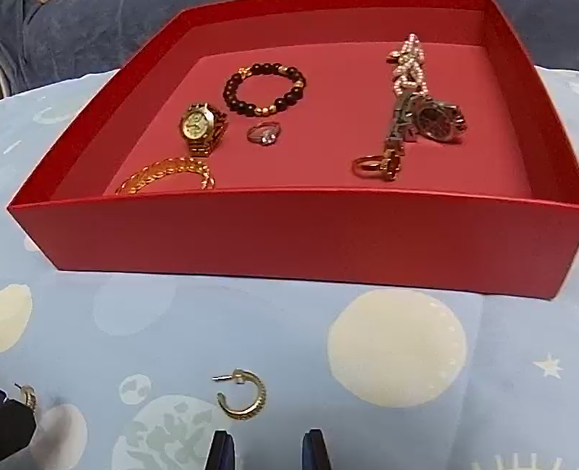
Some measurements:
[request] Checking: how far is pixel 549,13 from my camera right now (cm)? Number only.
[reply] 56.6
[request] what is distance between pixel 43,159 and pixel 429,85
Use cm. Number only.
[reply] 23.3
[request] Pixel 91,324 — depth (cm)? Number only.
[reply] 18.6
